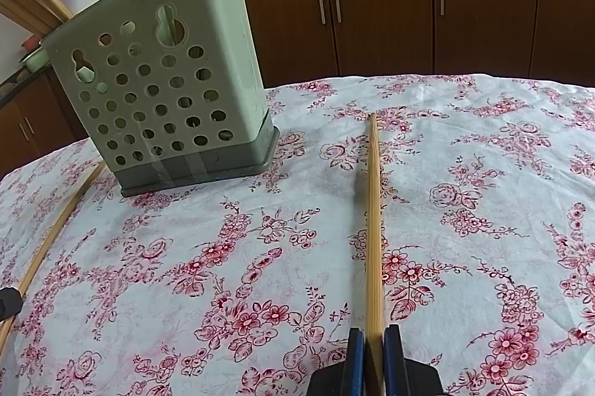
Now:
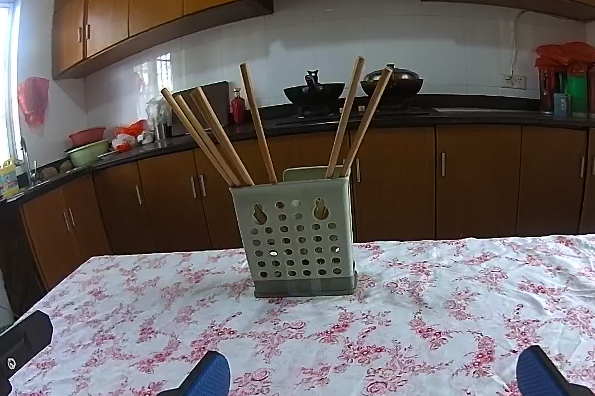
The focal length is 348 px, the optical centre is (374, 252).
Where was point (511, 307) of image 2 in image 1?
[564, 209]
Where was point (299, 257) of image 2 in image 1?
[158, 122]
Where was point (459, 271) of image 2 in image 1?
[463, 125]
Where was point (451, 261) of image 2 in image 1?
[449, 108]
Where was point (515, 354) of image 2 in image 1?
[581, 343]
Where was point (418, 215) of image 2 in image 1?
[412, 58]
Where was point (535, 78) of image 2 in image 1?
out of view
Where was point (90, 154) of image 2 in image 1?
[45, 54]
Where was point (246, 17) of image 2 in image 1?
out of view
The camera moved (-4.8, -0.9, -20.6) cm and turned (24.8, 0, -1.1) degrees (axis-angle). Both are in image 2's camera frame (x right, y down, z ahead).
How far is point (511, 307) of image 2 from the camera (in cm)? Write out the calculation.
In image 1: (564, 209)
Lens distortion: too large to triangulate
Estimated depth ≈ 38.1 cm
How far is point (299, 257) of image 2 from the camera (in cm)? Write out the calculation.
In image 1: (158, 122)
Lens distortion: too large to triangulate
Estimated depth ≈ 40.3 cm
